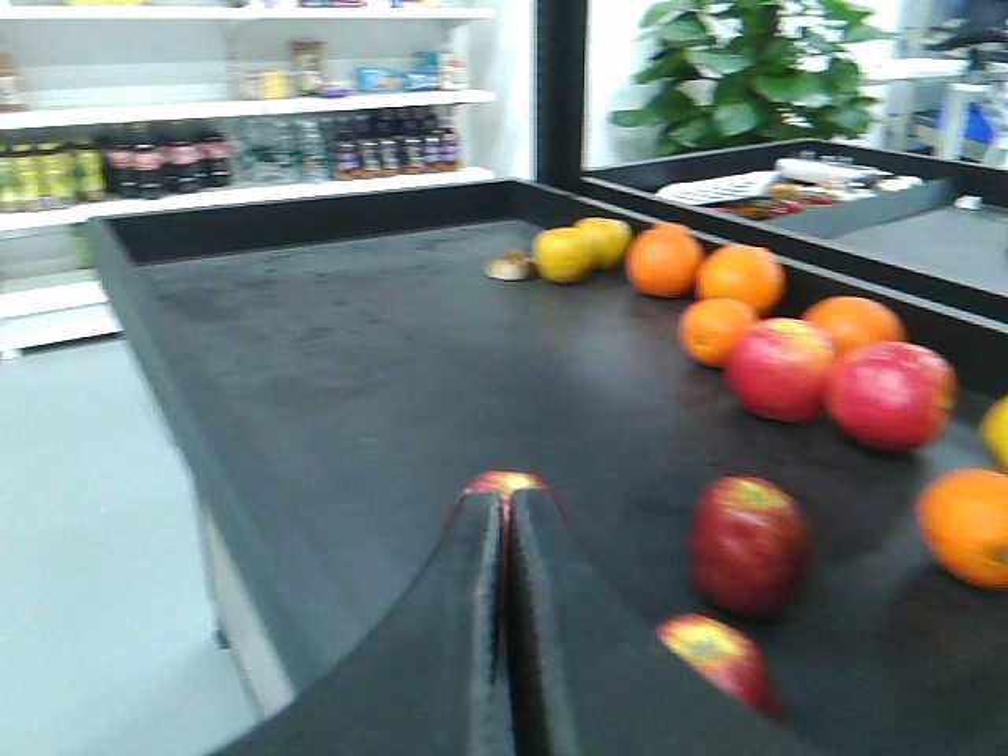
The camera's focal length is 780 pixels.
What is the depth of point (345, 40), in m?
3.050
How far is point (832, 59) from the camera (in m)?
2.577
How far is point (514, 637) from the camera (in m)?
0.106
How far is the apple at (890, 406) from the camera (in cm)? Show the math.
True size: about 9.2 cm
Opposite edges: (890, 342), (890, 451)
Apparent size = 451 - 342 = 109 px
Distance from the camera = focal length * true size / apparent size = 780 * 9.2 / 109 = 65.8 cm
